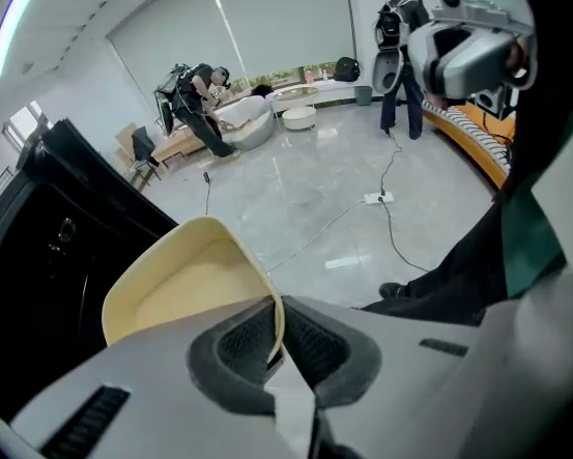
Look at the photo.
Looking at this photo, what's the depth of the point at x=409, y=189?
About 3.8ft
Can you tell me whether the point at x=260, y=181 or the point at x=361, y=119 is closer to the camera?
The point at x=260, y=181
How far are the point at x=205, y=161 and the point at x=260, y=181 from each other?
About 3.9ft
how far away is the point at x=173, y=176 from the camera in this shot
About 6.6ft
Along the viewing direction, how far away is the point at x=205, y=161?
About 6.6ft
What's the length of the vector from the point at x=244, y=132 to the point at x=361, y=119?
About 5.4ft
